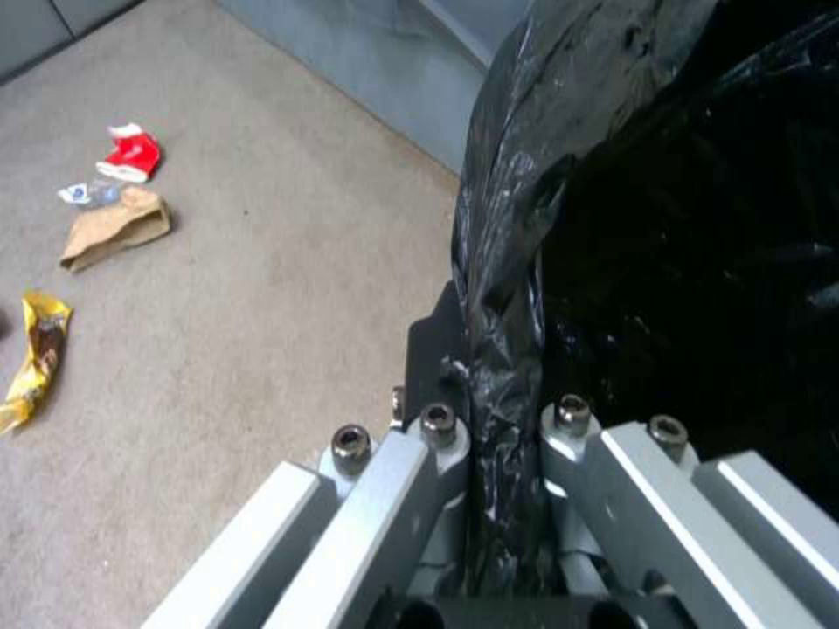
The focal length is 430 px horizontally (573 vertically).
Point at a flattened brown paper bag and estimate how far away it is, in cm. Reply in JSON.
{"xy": [114, 229], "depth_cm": 73.0}
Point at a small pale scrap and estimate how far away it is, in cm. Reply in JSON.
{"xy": [86, 192], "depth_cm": 84.9}
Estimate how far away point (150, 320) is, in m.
0.666
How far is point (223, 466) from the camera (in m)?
0.519
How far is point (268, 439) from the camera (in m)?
0.524
